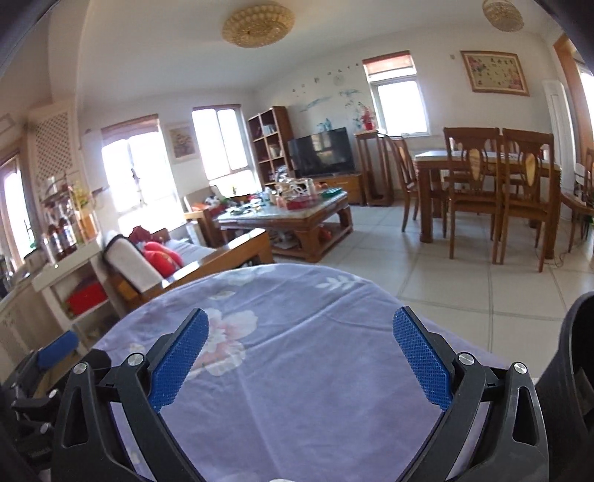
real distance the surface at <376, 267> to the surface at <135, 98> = 415 cm
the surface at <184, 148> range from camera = 330 cm
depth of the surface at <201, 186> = 366 cm
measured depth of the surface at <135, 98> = 236 cm
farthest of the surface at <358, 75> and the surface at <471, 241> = the surface at <358, 75>
